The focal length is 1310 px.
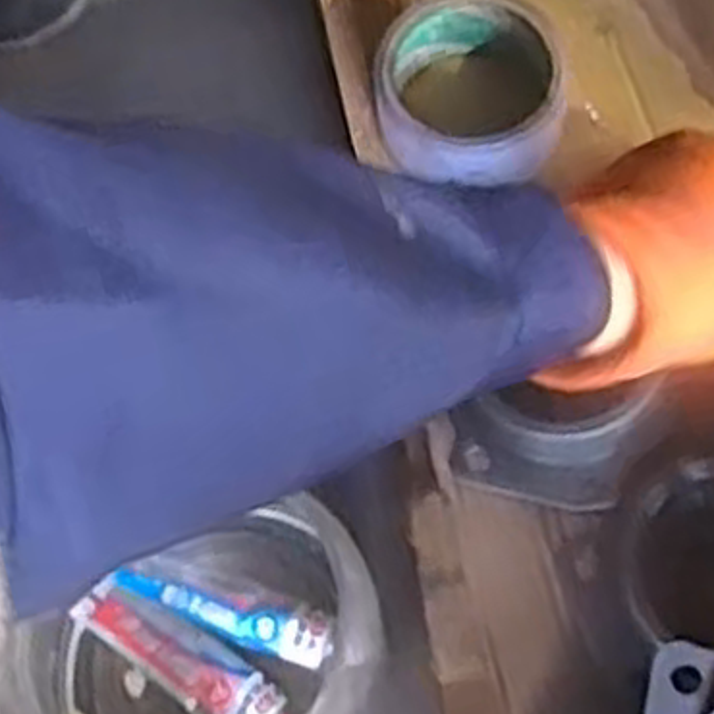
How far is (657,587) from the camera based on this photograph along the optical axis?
559 mm

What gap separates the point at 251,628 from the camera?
2.103 ft

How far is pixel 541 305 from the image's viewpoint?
14.36 inches

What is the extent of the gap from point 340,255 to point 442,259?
0.043 m

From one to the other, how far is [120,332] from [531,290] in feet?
0.440

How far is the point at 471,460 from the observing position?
0.574m

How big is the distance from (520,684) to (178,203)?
14.06 inches

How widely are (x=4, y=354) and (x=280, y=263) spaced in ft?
0.220

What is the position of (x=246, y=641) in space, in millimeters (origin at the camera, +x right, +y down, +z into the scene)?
(-52, 133, 639)

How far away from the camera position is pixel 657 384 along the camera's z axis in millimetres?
544

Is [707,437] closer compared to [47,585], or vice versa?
[47,585]

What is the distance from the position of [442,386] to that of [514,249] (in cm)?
4.3

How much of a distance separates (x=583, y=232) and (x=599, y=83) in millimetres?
305

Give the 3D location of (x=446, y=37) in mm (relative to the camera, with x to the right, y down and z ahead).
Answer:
(45, -162, 651)

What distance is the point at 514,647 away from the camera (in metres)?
0.585

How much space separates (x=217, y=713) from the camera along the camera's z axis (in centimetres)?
63.3

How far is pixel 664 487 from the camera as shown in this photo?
543 mm

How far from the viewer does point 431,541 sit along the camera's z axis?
608 millimetres

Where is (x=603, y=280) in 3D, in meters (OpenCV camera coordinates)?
(0.074, -0.023, 0.394)
